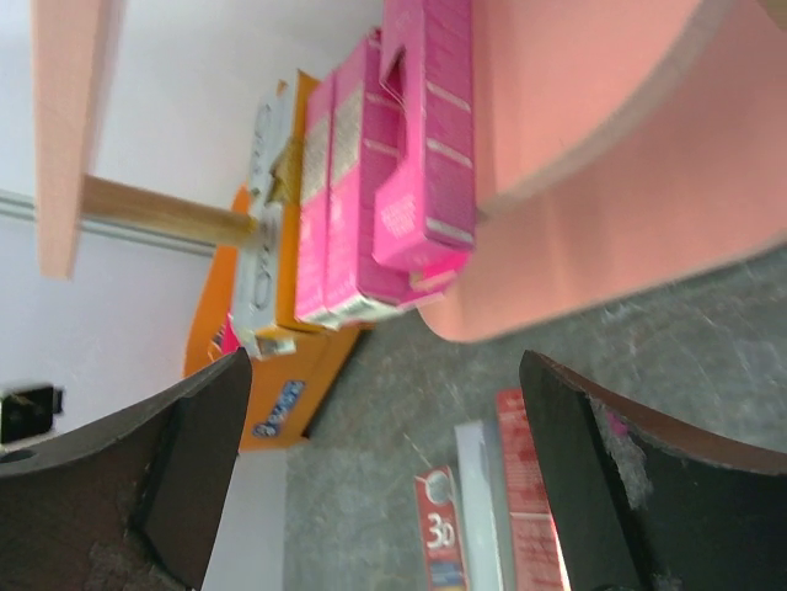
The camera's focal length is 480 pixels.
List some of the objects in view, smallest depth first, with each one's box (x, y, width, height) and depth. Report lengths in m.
pink box: [374, 0, 102, 271], 0.199 m
pink box: [326, 30, 83, 293], 0.258 m
pink box: [295, 73, 41, 251], 0.279 m
orange box: [232, 70, 93, 280], 0.320 m
red box: [497, 390, 72, 201], 0.334 m
black plastic part: [0, 385, 55, 59], 0.363 m
red box: [414, 467, 56, 124], 0.438 m
orange box: [183, 188, 180, 263], 0.648 m

